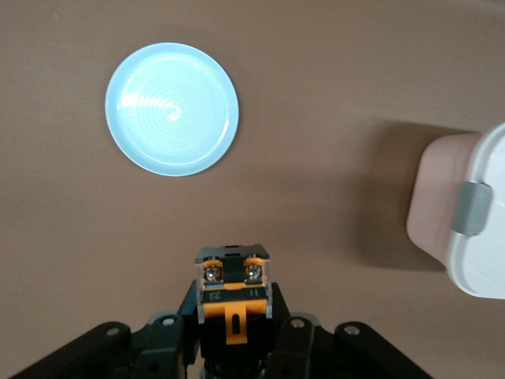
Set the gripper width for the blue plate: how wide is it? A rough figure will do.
Something like 19 centimeters.

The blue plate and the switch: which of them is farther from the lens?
The blue plate is the farther one.

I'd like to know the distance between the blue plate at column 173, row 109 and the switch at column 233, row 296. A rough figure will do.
Somewhere around 39 centimeters.

